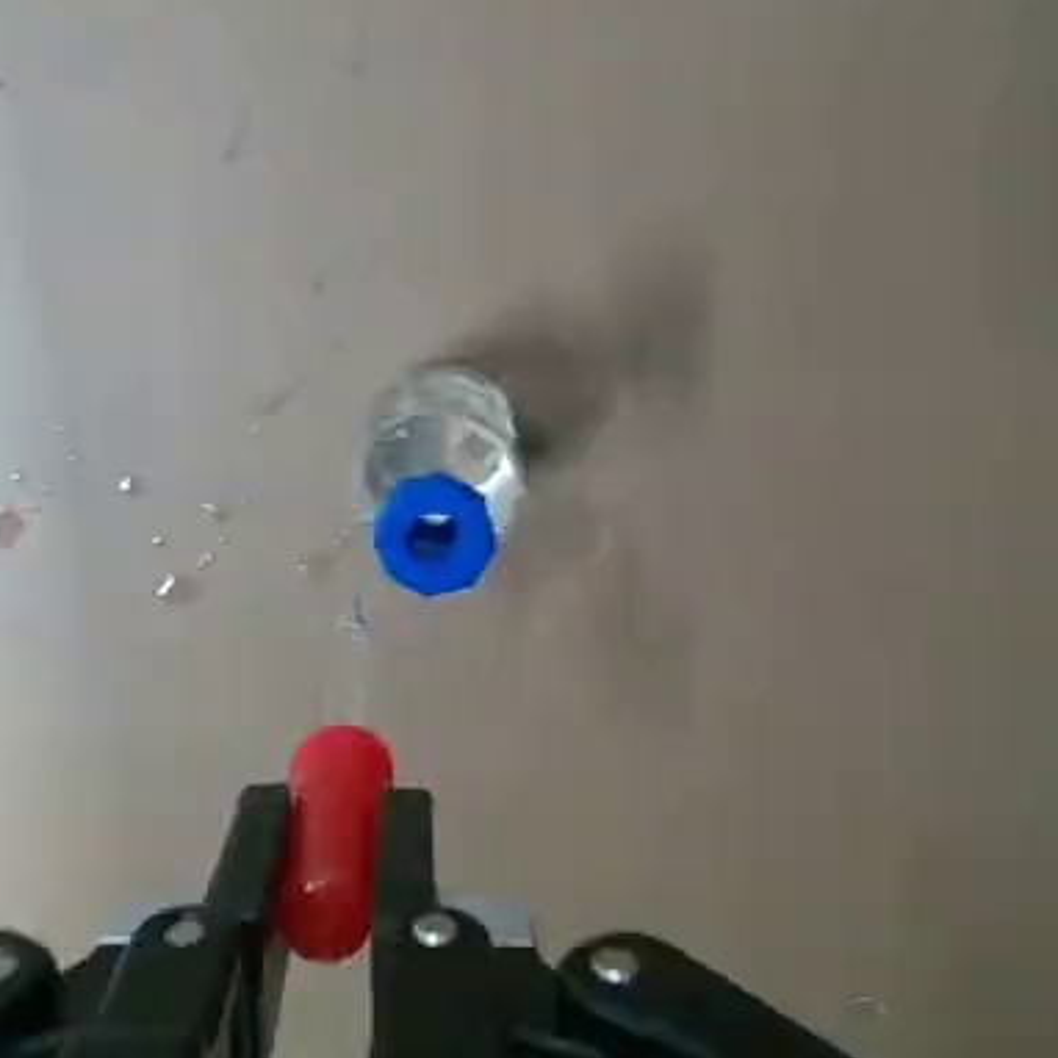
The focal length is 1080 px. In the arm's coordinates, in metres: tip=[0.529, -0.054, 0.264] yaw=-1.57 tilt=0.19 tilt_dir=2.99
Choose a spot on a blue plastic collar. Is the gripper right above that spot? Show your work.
Blue plastic collar: pixel (444, 486)
Going straight down, the gripper lands at: (388, 482)
Gap right in the picture ≈ 0.017 m
Gap up in the picture ≈ 0.000 m
Picture right, in the arm's axes = (cos(yaw), sin(yaw)) = (cos(-1.57), sin(-1.57)) = (0.001, -1.000)
Picture up, in the arm's axes = (-sin(yaw), cos(yaw)) = (1.000, 0.001)
Move = gap right * picture right + gap up * picture up = 0.017 * (0.001, -1.000) + 0.000 * (1.000, 0.001) = (0.000, -0.017) m
New position = tip + move = (0.529, -0.054) + (0.000, -0.017) = (0.529, -0.071) m
Length of the move = sqrt(0.000^2 + (-0.017)^2) = 0.017 m
Lined up (within 0.02 m)? 0.017 < 0.02, so yes
